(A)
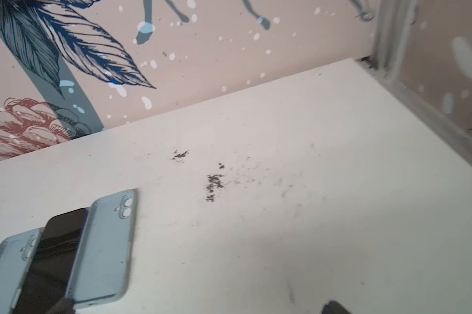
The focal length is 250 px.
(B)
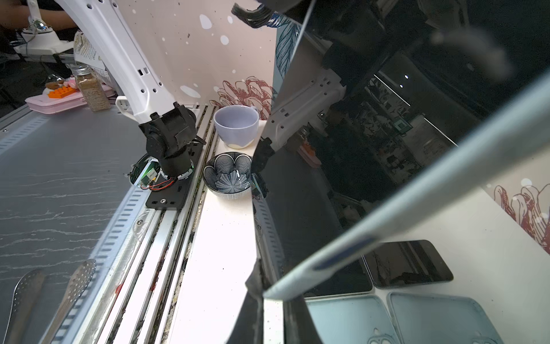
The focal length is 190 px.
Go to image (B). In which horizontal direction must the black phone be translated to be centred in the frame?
left

